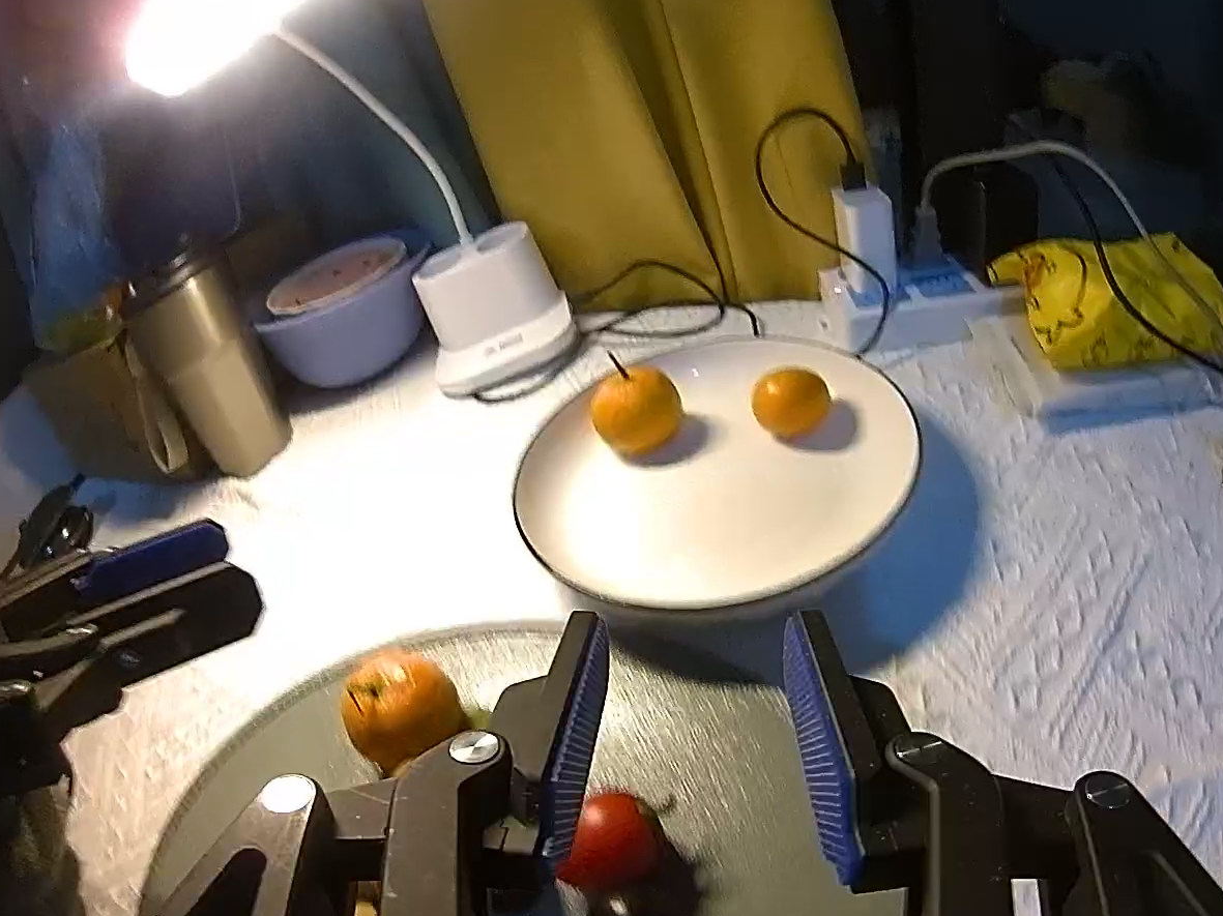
Q: If a horizontal line swept down the image from its top edge, which would it touch first, the smaller orange at (793, 397) or the red tomato at (614, 846)?
Options: the smaller orange | the red tomato
A: the smaller orange
Q: First claim: the red tomato at (614, 846) is closer to the camera than the smaller orange at (793, 397). Second claim: the smaller orange at (793, 397) is closer to the camera than the red tomato at (614, 846). Which should be rejected, the first claim or the second claim?
Options: the second claim | the first claim
A: the second claim
